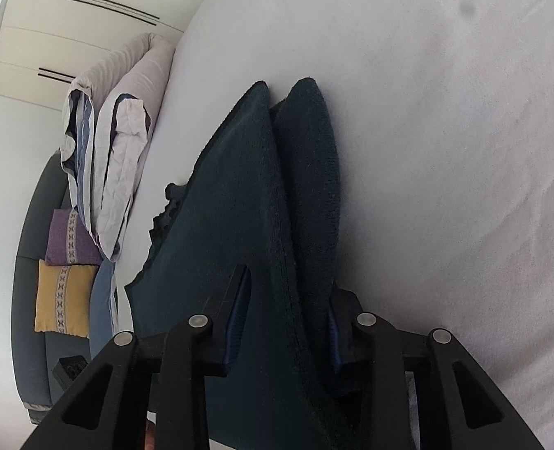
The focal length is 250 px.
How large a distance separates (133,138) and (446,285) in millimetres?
672

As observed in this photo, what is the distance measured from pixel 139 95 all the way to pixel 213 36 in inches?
9.24

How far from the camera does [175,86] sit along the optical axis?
0.53 meters

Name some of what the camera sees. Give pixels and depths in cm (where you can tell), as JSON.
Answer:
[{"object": "yellow cushion", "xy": [62, 301]}, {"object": "sweater", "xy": [256, 190]}, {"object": "purple cushion", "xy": [69, 238], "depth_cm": 101.3}]

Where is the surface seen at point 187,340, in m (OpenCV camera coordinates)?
(-0.028, 0.036, 0.068)

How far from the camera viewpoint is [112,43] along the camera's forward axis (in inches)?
56.13

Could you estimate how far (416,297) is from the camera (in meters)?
0.08

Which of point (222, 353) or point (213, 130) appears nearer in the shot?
point (222, 353)

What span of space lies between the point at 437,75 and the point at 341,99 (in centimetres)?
5.6

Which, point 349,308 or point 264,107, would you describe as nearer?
point 349,308

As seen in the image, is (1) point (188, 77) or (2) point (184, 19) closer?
(1) point (188, 77)

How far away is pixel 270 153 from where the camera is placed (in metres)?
0.14

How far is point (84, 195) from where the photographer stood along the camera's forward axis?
2.105 ft

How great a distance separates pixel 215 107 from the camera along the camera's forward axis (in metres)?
0.27

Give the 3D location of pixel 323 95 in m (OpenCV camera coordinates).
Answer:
(0.027, -0.076, 0.132)

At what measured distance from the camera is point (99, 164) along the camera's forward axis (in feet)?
1.92

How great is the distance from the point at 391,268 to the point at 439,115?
64 millimetres

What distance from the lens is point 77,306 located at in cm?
97.0
